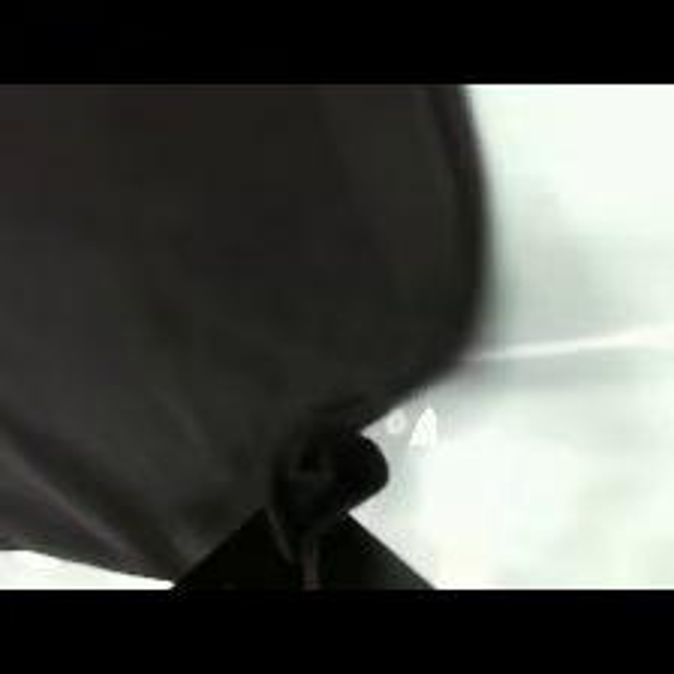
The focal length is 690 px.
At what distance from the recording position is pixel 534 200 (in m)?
0.13

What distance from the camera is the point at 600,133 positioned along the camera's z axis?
118mm

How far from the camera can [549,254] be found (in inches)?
5.34

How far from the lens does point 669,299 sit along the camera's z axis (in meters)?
0.13

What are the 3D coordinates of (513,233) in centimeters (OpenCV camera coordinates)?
(4.4, -2.8, 13.8)

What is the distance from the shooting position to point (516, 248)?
139 millimetres

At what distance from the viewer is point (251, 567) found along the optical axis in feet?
0.46

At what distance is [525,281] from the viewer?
0.14 meters

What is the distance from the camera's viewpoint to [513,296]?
0.15 m

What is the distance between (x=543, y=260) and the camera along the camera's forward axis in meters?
0.14

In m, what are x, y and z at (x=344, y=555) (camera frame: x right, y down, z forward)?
(0.011, 0.039, 0.147)
